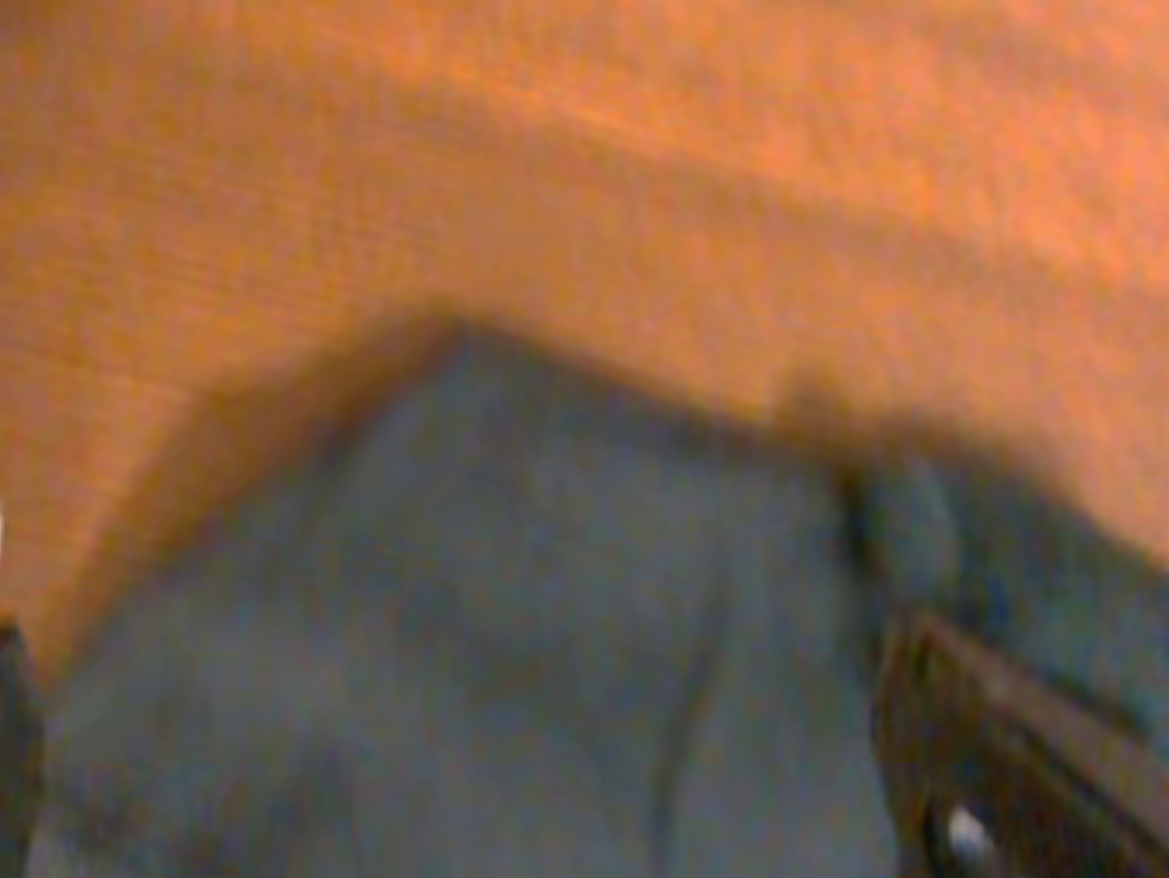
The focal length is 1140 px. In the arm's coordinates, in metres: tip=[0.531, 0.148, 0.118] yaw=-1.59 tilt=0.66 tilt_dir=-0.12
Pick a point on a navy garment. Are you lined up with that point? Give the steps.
Navy garment: at (488, 680)
Spot straight below the gripper: (408, 580)
Offset right in the picture ≈ 0.015 m
Offset up in the picture ≈ -0.019 m
Picture right, in the arm's axes = (cos(yaw), sin(yaw)) = (cos(-1.59), sin(-1.59)) = (-0.019, -1.000)
Picture up, in the arm's axes = (-sin(yaw), cos(yaw)) = (1.000, -0.019)
Move = offset right × picture right + offset up × picture up = 0.015 × (-0.019, -1.000) + (-0.019) × (1.000, -0.019) = (-0.019, -0.015) m
Goal = tip + move = (0.531, 0.148) + (-0.019, -0.015) = (0.512, 0.133) m
Distance to move = √((-0.019)² + (-0.015)²) = 0.024 m
Lined up (within 0.02 m)? 0.024 ≥ 0.02, so no
